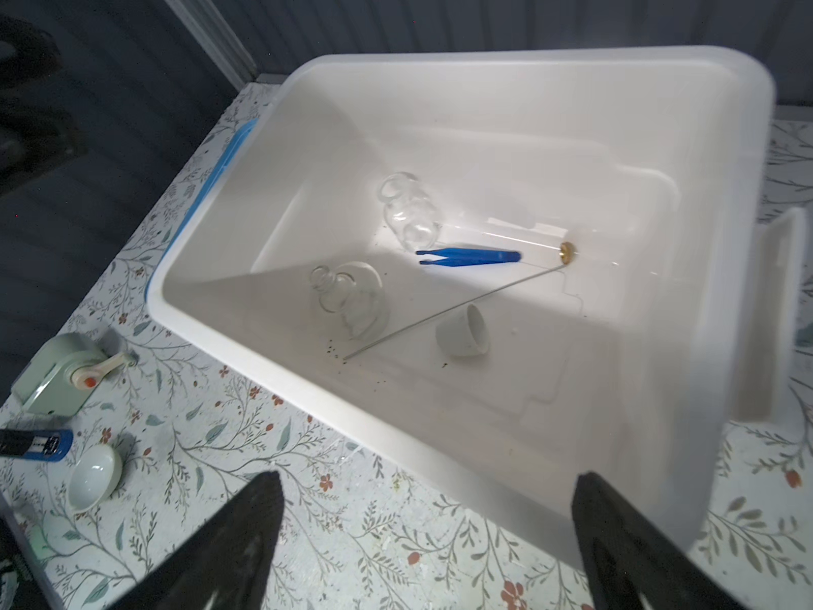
Teleop check — nudging the hand 20 centimetres forward, would it still be short of the thin rod?
Answer: Yes
Lateral shift needed to align the end effector with the thin rod (cm)? Roughly is fine.
Answer: 8 right
From the tips of the fingers, how far is it to the small white cup at pixel (461, 331) (cm)? Roughly is fine.
Answer: 23
